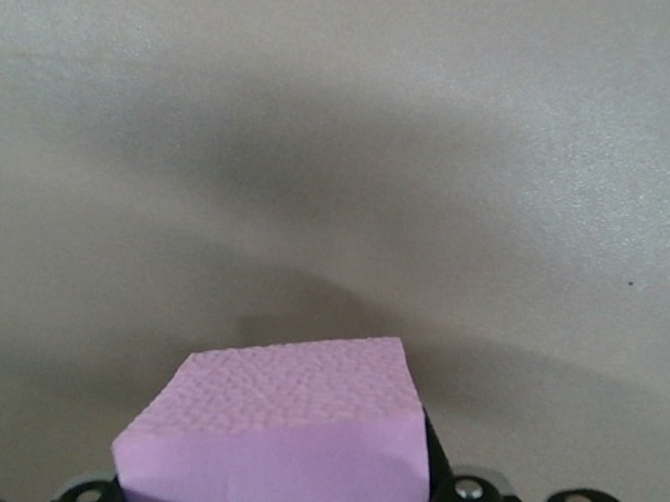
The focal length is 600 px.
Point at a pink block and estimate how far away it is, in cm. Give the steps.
Location: (274, 464)
Edges: (117, 470), (426, 457)
Span in the image = √((426 − 117)² + (470 − 457)²) = 309 px
True span ≈ 6.0 cm
Distance from the camera = focal length × true span ÷ span in the image = 600 × 6.0 ÷ 309 = 11.7 cm
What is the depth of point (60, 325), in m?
0.232
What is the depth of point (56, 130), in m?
0.226
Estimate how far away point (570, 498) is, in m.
0.107
